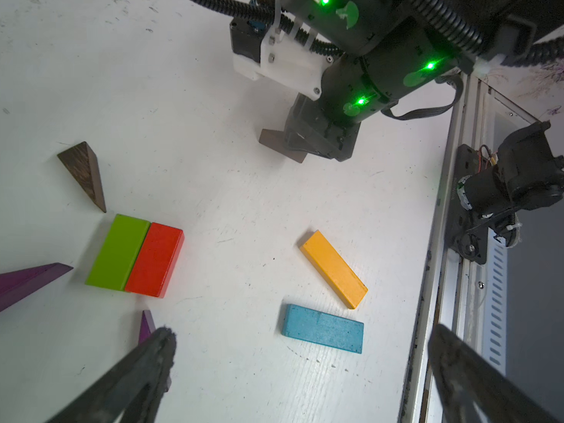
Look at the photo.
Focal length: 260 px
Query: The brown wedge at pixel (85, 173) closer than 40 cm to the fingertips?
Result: Yes.
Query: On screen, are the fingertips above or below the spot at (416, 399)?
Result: Above.
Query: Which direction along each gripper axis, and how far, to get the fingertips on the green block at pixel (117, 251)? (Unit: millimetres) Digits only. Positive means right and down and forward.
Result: -164, 59, 120
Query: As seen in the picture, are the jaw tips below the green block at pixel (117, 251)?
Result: Yes.
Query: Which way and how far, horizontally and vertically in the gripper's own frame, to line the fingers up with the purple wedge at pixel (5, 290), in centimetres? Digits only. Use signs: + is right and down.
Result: -22.7, 6.3
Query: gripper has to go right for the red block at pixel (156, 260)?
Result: No.
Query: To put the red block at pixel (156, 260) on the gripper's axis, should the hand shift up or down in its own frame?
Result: down
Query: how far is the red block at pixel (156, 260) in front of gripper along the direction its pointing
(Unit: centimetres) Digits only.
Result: 12.2
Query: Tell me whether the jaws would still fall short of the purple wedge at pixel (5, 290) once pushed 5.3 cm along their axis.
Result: Yes.
